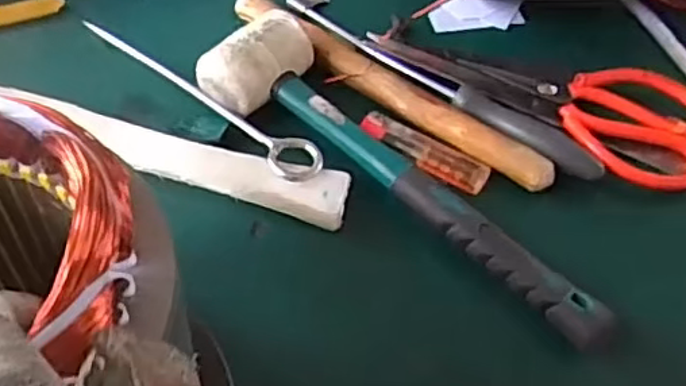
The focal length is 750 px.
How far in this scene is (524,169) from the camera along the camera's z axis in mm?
466

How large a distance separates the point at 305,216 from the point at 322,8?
19.7 cm

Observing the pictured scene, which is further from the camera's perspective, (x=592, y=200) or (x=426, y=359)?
(x=592, y=200)

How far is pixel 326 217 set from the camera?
17.40 inches

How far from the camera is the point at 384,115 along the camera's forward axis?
495 millimetres

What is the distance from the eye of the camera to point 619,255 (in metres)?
0.463

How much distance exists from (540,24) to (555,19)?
0.067 ft

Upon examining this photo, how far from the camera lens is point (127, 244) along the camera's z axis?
0.870 ft

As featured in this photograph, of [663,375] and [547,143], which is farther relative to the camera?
[547,143]

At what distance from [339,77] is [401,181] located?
97 mm

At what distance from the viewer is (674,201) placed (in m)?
0.483

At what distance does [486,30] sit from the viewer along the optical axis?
558 millimetres

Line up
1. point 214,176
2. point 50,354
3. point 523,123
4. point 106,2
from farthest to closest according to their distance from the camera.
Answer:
point 106,2, point 523,123, point 214,176, point 50,354

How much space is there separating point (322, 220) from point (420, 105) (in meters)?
0.108

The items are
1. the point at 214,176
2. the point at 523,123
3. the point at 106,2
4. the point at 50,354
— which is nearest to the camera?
the point at 50,354

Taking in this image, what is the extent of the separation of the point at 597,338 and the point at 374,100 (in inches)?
7.96

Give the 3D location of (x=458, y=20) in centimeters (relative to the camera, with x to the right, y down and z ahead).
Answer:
(8.5, -12.7, 56.2)

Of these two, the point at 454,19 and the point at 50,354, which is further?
the point at 454,19

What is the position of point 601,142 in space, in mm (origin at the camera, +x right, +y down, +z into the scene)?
(168, -33, 502)

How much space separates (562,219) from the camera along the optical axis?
0.489 m

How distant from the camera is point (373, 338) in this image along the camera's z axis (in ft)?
1.383

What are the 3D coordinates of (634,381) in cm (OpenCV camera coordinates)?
(15.4, 10.0, 40.8)

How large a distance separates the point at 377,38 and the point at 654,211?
0.702 ft
